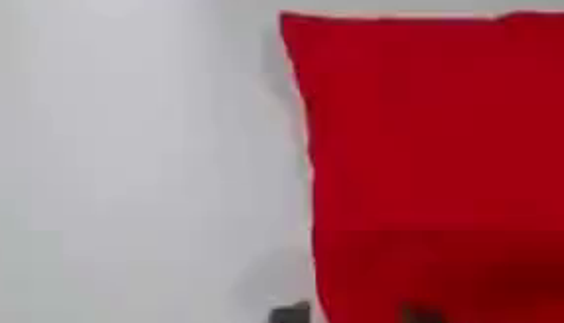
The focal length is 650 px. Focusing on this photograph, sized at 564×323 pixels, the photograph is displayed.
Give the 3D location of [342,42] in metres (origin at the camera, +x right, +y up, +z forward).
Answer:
(0.044, 0.086, 0.467)

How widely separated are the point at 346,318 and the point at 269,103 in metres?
0.18

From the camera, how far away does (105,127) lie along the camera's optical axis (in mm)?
389

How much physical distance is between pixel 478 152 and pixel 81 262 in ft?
0.70

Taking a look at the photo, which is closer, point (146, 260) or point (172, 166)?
point (146, 260)

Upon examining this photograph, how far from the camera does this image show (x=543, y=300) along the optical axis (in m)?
0.27

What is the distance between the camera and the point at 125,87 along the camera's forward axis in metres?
0.43

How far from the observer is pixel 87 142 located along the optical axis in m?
0.38

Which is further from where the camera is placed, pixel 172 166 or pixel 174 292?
pixel 172 166

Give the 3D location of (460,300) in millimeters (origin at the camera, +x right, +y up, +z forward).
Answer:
(74, -58, 267)

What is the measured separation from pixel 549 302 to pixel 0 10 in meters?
0.47

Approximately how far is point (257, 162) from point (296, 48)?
0.13m

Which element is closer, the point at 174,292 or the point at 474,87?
the point at 174,292

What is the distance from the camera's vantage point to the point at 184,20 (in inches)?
20.34

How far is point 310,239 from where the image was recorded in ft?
1.01

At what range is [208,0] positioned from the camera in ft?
1.81

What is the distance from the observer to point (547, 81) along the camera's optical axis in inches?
16.62

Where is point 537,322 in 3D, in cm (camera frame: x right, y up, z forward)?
(10.4, -6.6, 26.0)

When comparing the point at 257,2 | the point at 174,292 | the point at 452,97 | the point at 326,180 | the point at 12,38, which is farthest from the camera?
the point at 257,2

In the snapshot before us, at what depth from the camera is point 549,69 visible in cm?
43.5

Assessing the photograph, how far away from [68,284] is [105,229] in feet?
0.12

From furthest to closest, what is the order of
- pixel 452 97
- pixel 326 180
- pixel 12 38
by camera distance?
pixel 12 38, pixel 452 97, pixel 326 180

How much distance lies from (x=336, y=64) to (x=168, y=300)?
0.22 m
